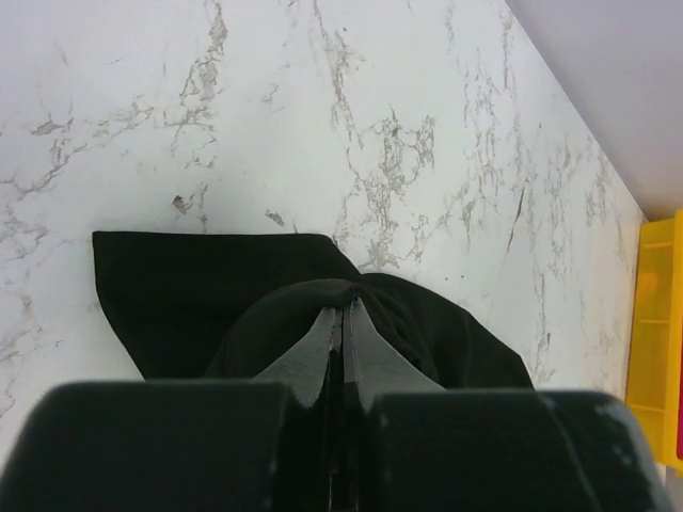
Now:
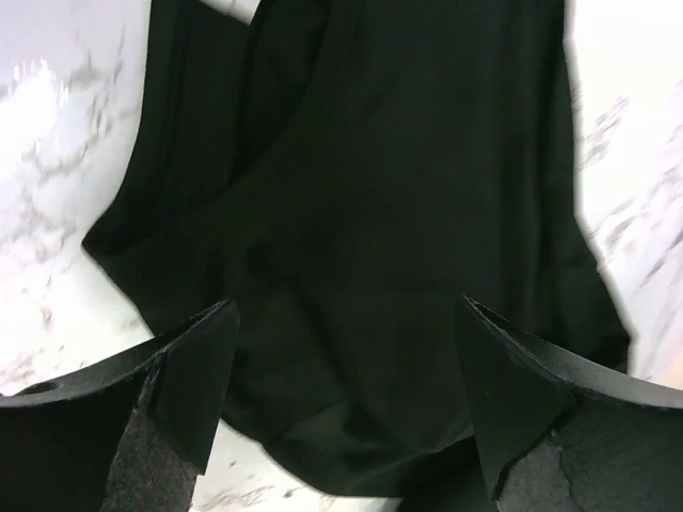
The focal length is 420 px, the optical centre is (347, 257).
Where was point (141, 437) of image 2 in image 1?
on the gripper
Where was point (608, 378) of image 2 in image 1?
on the gripper
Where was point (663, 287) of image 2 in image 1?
[524, 253]
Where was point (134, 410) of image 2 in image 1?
on the gripper
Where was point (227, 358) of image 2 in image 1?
on the gripper
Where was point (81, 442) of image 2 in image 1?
on the gripper
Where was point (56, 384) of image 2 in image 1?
on the gripper
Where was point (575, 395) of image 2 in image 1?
on the gripper
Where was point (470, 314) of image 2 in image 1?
on the gripper
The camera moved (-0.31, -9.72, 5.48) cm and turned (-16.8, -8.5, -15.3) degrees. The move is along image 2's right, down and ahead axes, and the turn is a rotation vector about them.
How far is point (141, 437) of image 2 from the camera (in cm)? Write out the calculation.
Same point in image 1: it moves with the camera, so can't triangulate
Estimated depth ≈ 8.0 cm
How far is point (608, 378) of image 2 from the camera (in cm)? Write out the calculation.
Same point in image 1: it moves with the camera, so can't triangulate
Estimated depth ≈ 7.9 cm
